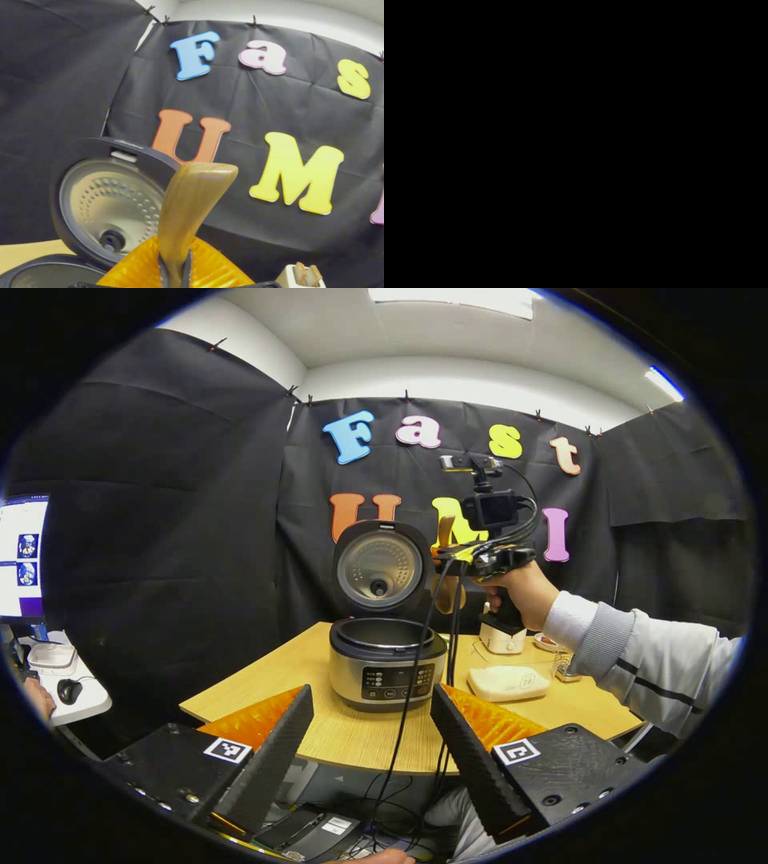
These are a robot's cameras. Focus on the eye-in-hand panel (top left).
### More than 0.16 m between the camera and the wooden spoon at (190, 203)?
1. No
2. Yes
1.

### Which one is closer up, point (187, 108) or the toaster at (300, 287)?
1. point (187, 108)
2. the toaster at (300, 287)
2.

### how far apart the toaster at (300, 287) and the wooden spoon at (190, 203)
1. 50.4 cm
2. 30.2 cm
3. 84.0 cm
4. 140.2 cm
1.

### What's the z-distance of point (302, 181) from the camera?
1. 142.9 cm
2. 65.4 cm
2.

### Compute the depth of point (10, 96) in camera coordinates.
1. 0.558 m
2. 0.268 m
1.

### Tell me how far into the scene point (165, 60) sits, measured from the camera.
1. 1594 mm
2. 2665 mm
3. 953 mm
3.

